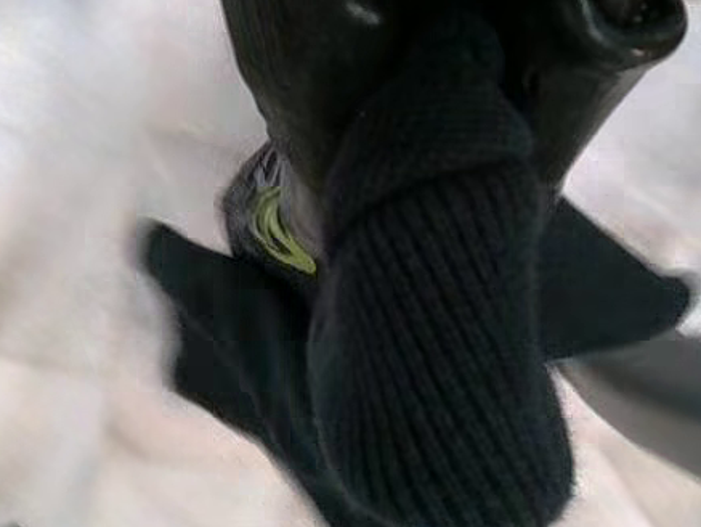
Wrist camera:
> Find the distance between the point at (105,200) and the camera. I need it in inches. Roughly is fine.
29 inches
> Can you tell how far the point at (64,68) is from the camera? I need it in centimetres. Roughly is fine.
70 centimetres
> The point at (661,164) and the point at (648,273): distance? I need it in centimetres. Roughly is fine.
66 centimetres
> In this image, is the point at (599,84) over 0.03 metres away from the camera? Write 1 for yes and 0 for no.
1
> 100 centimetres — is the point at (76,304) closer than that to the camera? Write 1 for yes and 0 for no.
1
